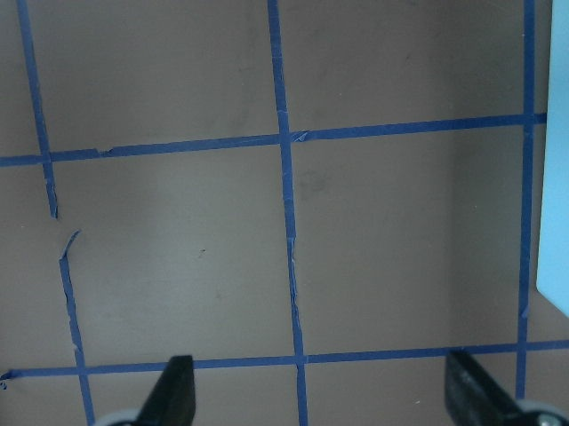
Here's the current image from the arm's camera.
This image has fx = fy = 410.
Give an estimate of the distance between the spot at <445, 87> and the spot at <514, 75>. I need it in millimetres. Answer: 65
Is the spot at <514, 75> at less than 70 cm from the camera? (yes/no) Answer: yes
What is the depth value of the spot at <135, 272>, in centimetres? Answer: 44.0
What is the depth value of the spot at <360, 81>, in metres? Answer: 0.398
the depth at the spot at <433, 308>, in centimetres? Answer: 43.6
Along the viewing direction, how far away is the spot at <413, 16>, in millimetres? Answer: 386
